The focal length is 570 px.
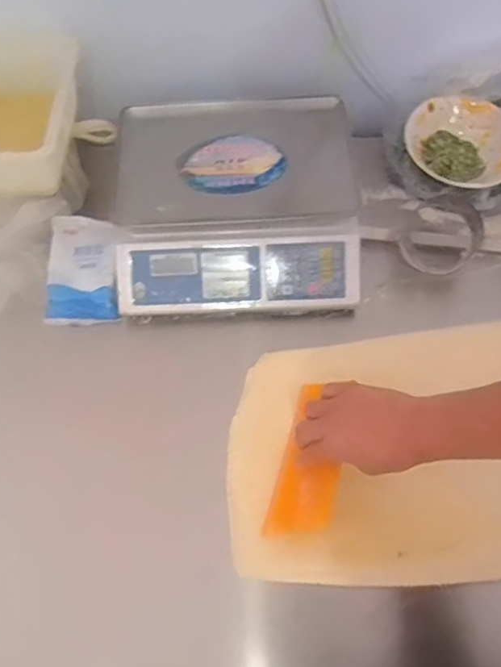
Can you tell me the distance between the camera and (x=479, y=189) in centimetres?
84.9

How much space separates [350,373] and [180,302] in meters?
0.250

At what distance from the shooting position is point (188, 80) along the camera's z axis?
3.025 ft

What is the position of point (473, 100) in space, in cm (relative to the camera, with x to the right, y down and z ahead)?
(34.5, -36.3, 89.7)

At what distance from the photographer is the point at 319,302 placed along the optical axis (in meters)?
0.804

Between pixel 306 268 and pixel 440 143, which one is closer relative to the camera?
pixel 306 268

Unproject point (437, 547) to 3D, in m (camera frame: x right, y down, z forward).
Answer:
(0.213, 0.243, 0.672)

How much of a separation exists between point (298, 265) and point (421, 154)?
30.3cm

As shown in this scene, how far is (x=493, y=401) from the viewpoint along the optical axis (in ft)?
1.647

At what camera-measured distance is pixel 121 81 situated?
916 mm

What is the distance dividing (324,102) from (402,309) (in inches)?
12.92

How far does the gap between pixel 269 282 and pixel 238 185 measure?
14.4 cm

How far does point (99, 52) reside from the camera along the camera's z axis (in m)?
0.884

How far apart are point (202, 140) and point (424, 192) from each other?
0.347 metres

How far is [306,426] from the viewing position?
2.099 feet

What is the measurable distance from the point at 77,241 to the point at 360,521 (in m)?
0.539

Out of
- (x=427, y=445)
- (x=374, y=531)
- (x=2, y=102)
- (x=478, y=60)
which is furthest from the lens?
(x=478, y=60)

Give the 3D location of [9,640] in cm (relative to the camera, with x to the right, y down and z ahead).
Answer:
(-40.1, 50.9, 95.2)

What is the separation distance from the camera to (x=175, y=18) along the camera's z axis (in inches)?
33.22

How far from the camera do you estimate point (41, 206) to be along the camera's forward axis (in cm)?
79.6

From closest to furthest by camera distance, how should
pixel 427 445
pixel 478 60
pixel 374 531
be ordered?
pixel 427 445, pixel 374 531, pixel 478 60

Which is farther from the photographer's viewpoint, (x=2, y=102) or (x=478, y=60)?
(x=478, y=60)

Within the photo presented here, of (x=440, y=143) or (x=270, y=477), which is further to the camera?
(x=440, y=143)
